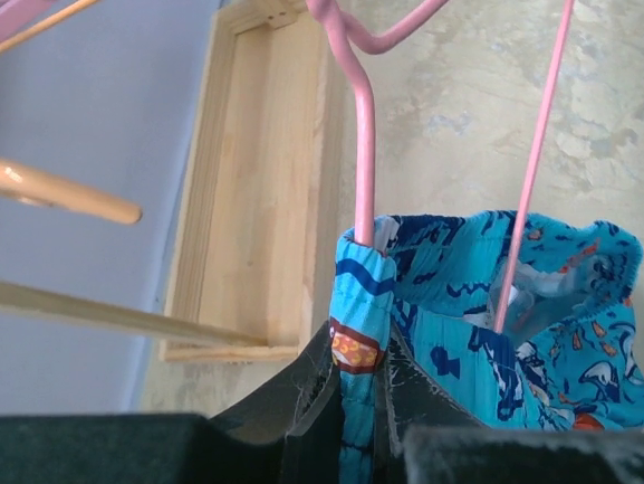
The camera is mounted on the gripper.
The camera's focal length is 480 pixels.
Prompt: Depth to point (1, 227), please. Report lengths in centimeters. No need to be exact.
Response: roughly 62 cm

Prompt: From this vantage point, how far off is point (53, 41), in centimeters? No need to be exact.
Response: roughly 68 cm

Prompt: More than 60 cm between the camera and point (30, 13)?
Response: no

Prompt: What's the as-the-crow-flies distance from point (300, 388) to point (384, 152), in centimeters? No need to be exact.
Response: roughly 56 cm

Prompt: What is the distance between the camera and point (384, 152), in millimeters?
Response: roughly 627 mm

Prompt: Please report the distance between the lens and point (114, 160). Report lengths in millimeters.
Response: roughly 754 mm

